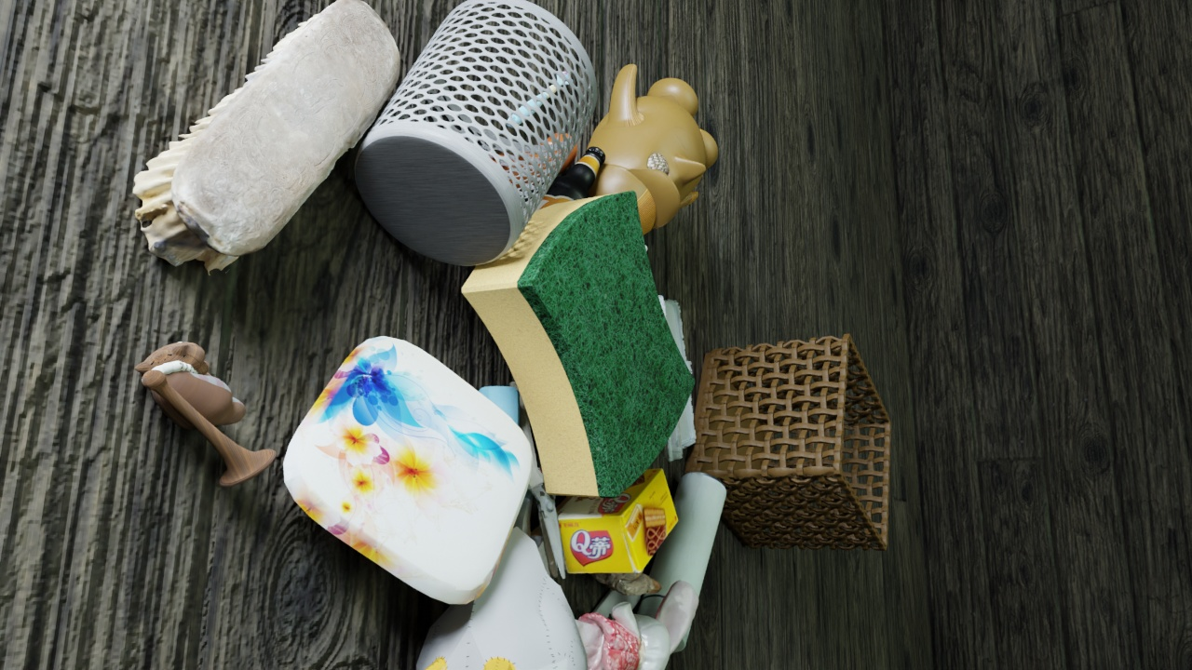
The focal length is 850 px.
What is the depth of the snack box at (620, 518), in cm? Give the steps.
Edge pixels: (558, 519), (678, 519)
Actual size across the view ≈ 12.0 cm
Size in pixels = 678 − 558 = 120 px
Depth = focal length × actual size ÷ size in pixels = 850 × 12.0 ÷ 120 = 85.0 cm
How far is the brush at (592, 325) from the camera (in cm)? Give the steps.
Edge pixels: (538, 212), (625, 489)
Actual size across the view ≈ 27.4 cm
Size in pixels = √((625 − 538)² + (489 − 212)²) = 290 px
Depth = focal length × actual size ÷ size in pixels = 850 × 27.4 ÷ 290 = 80.3 cm
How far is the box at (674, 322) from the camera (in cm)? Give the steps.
Edge pixels: (673, 300), (681, 457)
Actual size across the view ≈ 20.5 cm
Size in pixels = √((681 − 673)² + (457 − 300)²) = 157 px
Depth = focal length × actual size ÷ size in pixels = 850 × 20.5 ÷ 157 = 111.0 cm
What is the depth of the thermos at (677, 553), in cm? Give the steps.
Edge pixels: (699, 472), (653, 615)
Actual size across the view ≈ 18.8 cm
Size in pixels = √((699 − 653)² + (615 − 472)²) = 150 px
Depth = focal length × actual size ÷ size in pixels = 850 × 18.8 ÷ 150 = 106.5 cm
